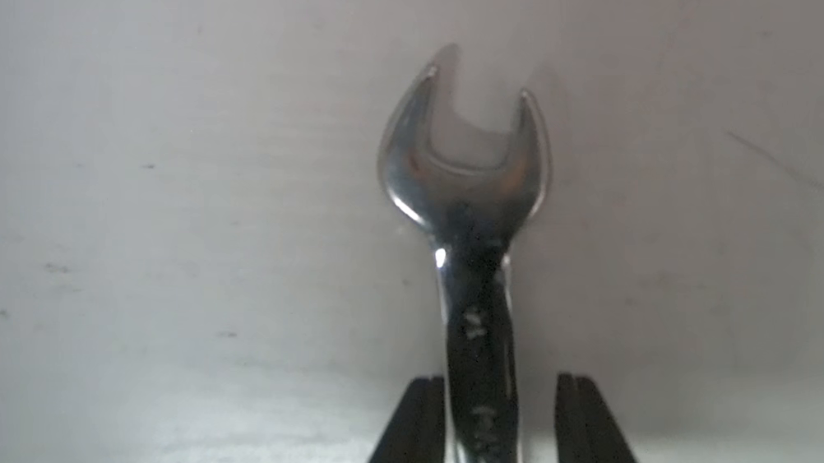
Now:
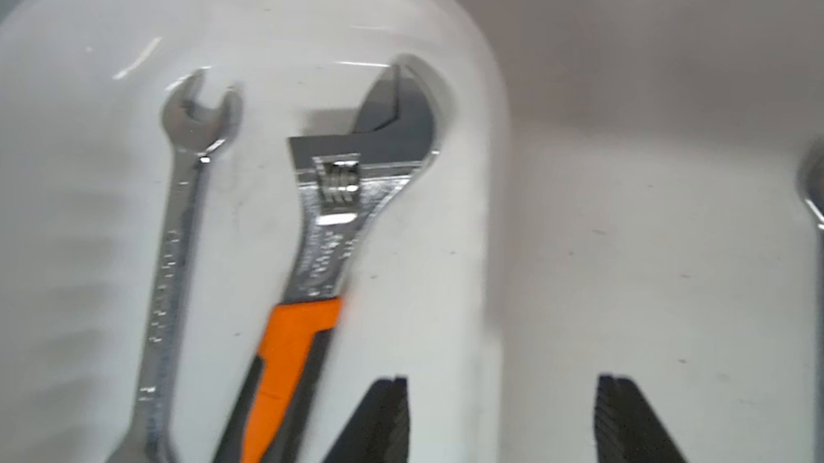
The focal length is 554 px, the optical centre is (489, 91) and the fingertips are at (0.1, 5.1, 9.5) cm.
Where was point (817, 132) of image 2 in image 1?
[444, 35]
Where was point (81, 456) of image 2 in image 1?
out of view
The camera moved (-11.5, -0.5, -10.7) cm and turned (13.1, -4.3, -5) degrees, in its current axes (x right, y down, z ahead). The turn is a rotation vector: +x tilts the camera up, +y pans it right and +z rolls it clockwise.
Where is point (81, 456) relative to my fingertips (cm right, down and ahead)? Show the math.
Match in image 1: out of view, so can't triangulate
Depth by eye ~ 20.2 cm
Right of the camera ~ -14.9 cm
Down from the camera ~ 12.5 cm
Offset = (right, down, depth) - fingertips = (-14.9, 12.5, 20.2) - (0.1, 5.1, 9.5) = (-15.0, 7.4, 10.7) cm
Would closing now pinch that exact spot? no
